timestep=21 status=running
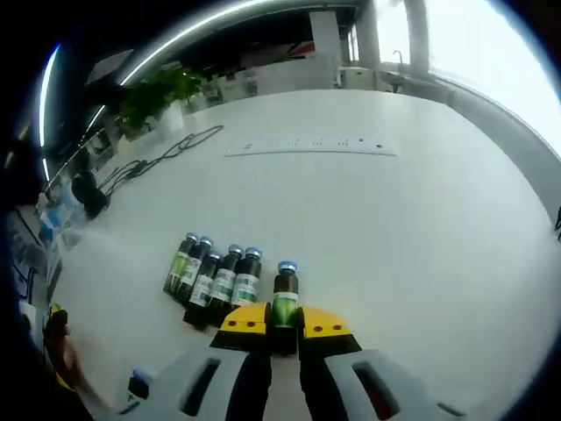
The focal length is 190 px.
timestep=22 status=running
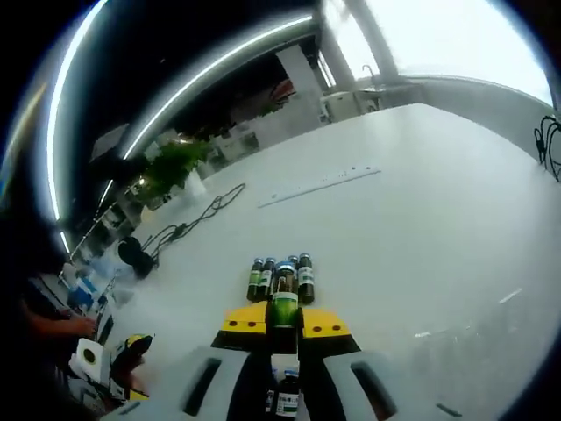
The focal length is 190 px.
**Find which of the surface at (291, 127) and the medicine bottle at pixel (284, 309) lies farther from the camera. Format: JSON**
{"result": "surface at (291, 127)"}

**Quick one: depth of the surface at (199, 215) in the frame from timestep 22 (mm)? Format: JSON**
{"result_mm": 615}

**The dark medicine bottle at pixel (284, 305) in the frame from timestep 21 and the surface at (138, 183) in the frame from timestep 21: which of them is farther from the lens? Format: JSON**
{"result": "surface at (138, 183) in the frame from timestep 21"}

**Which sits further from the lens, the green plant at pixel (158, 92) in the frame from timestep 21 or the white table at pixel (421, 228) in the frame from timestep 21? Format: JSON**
{"result": "green plant"}

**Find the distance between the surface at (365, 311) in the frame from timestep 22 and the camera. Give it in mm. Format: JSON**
{"result_mm": 164}

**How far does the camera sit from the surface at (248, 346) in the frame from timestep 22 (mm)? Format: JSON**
{"result_mm": 62}

